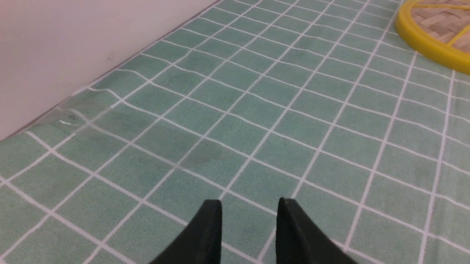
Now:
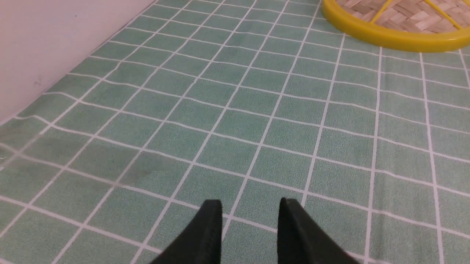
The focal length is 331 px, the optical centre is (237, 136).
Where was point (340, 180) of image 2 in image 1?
[399, 200]
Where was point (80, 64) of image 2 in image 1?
[153, 47]
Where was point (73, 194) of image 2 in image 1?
[137, 168]
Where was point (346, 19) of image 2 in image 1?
[422, 36]
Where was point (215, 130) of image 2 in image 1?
[275, 129]
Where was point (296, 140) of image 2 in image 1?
[356, 152]
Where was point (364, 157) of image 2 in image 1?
[425, 180]
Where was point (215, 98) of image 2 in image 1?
[278, 98]
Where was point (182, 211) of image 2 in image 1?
[236, 203]
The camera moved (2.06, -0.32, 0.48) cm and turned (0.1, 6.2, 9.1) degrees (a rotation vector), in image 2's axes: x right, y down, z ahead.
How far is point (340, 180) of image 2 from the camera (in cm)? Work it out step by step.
Same point in image 1: (399, 200)
Lens distortion: small
Corrected for the turn = (399, 200) rotated by (-0.1, -6.2, -9.1) degrees = (364, 175)
Parallax in x = 364 - 340 = 24 px
Pixels from centre = 364 - 237 = 127 px
Depth = (focal length × move right - pixels from centre × move ahead) / parallax = (331 × 2.06 - 127 × 0.48) / 24 = (681.86 - 60.96) / 24 = 620.9 / 24 = 25.9 cm
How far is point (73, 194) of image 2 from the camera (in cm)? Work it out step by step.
Same point in image 1: (137, 168)
Lens distortion: small
Corrected for the turn = (137, 168) rotated by (-0.1, -6.2, -9.1) degrees = (103, 189)
Parallax in x = 103 - 73 = 30 px
Pixels from centre = 103 - 237 = -134 px
Depth = (focal length × move right - pixels from centre × move ahead) / parallax = (331 × 2.06 - (-134) × 0.48) / 30 = (681.86 - (-64.32)) / 30 = 746.18 / 30 = 24.9 cm
